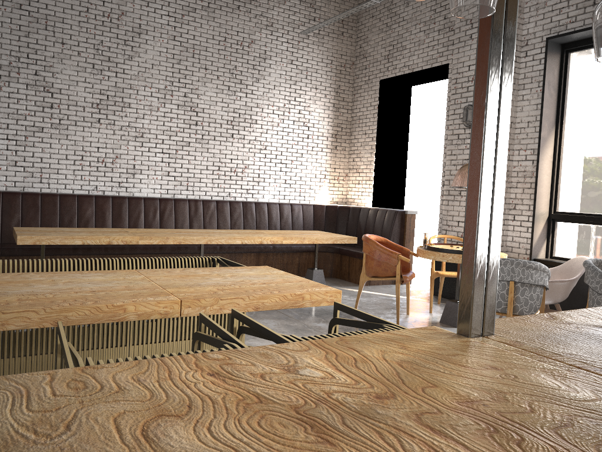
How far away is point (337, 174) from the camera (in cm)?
964

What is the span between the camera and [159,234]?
237 inches

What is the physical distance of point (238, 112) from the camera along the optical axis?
8.55 m

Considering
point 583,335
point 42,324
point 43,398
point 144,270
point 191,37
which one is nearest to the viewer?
point 43,398

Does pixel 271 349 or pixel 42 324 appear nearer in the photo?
pixel 271 349

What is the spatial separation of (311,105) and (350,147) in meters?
1.11

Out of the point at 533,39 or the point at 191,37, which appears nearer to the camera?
the point at 533,39

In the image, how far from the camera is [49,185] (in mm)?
7189

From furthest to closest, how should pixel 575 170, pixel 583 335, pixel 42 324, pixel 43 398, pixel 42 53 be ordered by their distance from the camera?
pixel 42 53 > pixel 575 170 > pixel 42 324 > pixel 583 335 > pixel 43 398

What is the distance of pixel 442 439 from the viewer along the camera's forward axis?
654mm

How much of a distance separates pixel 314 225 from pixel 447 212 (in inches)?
95.7

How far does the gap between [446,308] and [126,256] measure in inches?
160

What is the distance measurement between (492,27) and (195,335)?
1.92 m

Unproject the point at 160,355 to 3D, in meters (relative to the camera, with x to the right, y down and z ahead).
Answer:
(-1.03, 1.03, 3.83)

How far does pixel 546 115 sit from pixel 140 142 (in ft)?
18.3

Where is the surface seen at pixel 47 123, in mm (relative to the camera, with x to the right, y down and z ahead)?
(-3461, -1257, 7128)

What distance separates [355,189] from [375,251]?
161 inches

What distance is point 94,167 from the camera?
748 cm

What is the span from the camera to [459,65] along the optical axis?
23.1ft

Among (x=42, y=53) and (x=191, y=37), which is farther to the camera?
(x=191, y=37)

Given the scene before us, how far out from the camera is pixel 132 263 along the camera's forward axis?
423 centimetres

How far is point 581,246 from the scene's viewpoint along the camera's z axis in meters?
6.19

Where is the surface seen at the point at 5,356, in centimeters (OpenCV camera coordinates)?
(-188, 90, 331)
